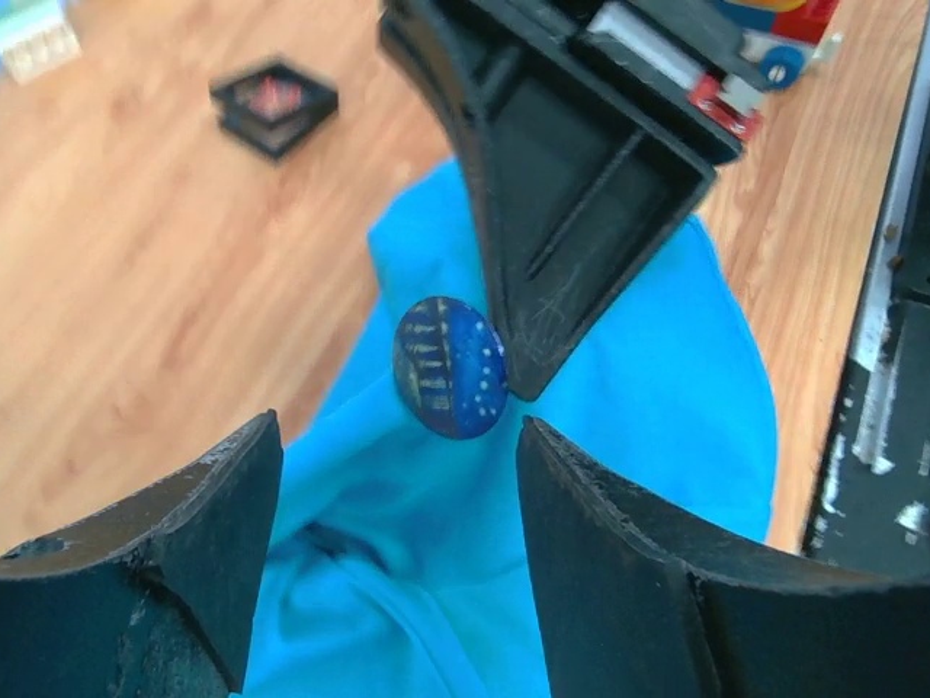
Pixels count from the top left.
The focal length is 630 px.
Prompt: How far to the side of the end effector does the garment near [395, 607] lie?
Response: left 0.1 inches

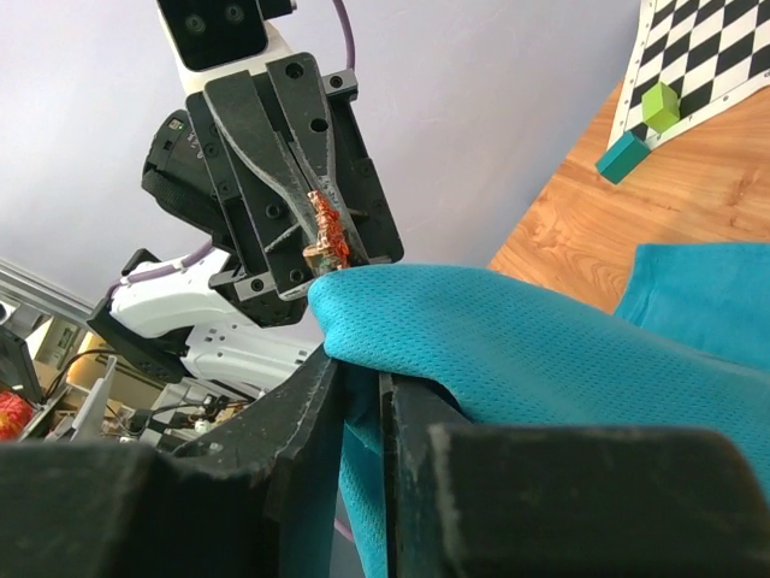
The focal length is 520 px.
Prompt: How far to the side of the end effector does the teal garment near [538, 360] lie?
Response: right 1.7 inches

